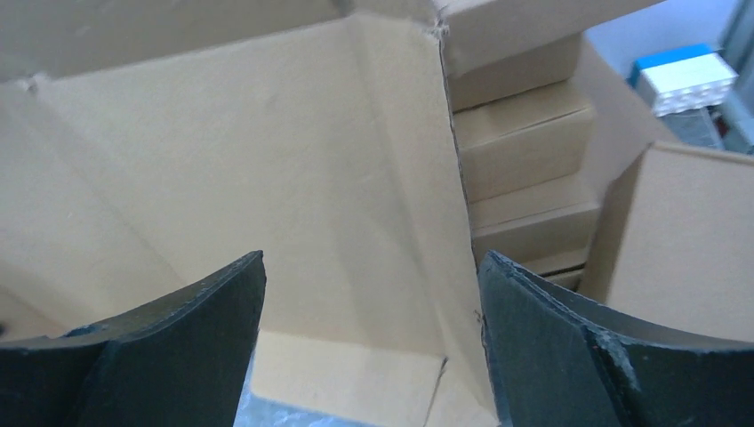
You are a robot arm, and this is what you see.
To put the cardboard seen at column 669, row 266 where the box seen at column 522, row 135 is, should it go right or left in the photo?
Left.
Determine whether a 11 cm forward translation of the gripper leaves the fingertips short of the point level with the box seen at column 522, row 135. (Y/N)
N.
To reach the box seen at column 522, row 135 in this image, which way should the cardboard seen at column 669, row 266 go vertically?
Up.
